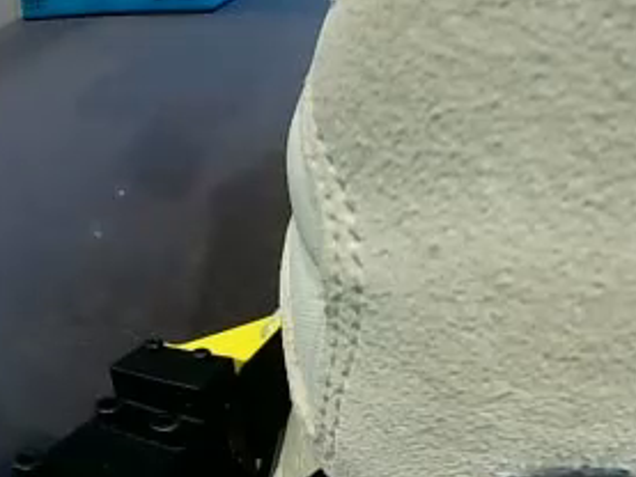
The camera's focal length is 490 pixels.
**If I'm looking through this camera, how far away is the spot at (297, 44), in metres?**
approximately 0.349 metres

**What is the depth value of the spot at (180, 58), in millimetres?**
approximately 337 millimetres

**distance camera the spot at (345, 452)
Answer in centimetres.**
approximately 6.2 centimetres

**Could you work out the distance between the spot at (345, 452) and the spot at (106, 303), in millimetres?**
approximately 122 millimetres

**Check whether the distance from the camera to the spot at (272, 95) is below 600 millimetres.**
yes

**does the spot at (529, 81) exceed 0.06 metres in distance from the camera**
no

